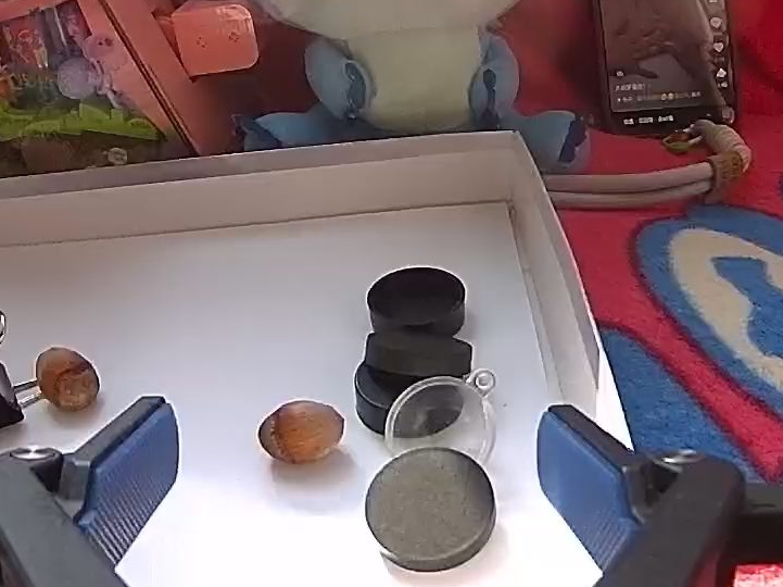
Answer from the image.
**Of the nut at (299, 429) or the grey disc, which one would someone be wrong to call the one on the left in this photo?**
the grey disc

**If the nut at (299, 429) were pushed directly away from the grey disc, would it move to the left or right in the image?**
left

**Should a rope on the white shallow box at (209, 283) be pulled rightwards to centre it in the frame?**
yes

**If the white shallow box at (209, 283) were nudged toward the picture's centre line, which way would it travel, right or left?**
right

